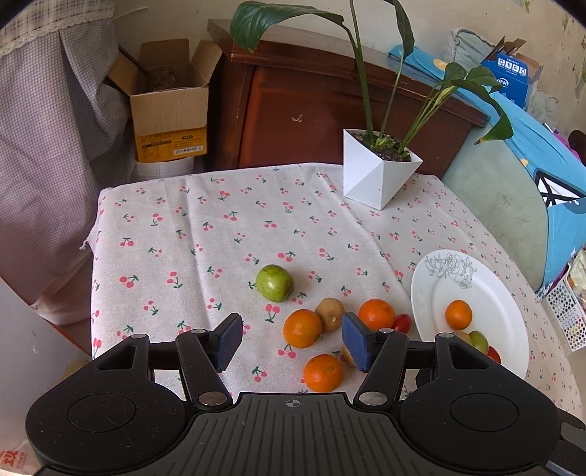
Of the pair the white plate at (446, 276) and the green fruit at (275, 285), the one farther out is the white plate.
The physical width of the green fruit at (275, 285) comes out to 3 centimeters.
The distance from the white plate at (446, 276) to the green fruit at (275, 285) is 22 centimeters.
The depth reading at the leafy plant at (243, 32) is 15 centimeters.
